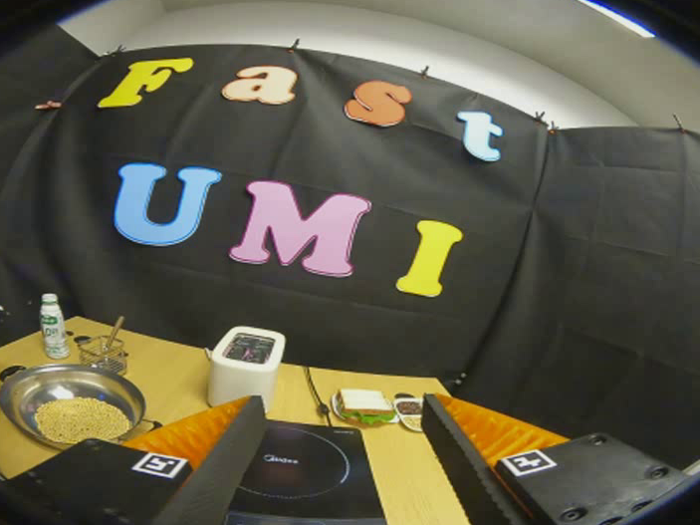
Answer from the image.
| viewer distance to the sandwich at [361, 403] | 550 mm |
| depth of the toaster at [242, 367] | 459 mm |
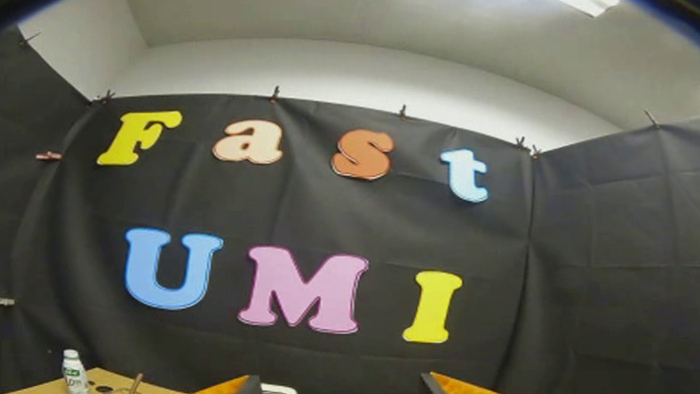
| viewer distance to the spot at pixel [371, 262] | 854 mm |
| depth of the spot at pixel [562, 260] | 791 mm |
